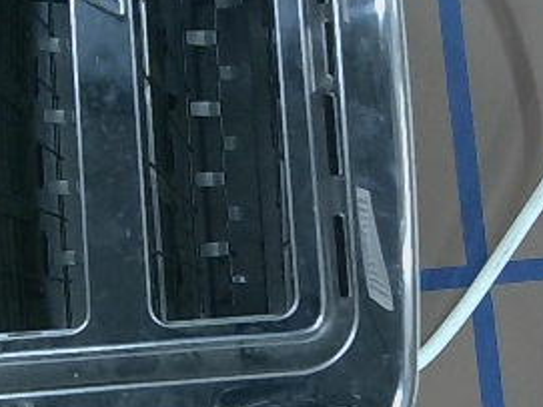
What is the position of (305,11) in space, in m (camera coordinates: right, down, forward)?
(0.009, -0.050, 0.247)

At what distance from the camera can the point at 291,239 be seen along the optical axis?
241 millimetres

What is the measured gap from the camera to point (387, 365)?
0.776ft

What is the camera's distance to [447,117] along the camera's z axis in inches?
16.92

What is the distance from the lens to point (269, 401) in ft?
0.767

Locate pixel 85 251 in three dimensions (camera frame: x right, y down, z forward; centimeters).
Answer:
(-4.8, 1.2, 24.0)

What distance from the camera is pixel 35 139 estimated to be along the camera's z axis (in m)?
0.366

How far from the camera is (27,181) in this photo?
1.147 ft

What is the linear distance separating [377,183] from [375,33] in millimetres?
40

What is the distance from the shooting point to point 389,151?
24.3 centimetres

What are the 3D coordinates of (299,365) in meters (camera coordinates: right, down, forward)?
(0.007, 0.041, 0.235)

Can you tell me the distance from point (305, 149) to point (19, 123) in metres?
0.145

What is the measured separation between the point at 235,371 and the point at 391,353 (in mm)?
40

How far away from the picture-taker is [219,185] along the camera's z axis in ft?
1.103

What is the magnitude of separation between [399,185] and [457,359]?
0.196m

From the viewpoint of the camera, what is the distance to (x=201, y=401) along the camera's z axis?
0.234 meters
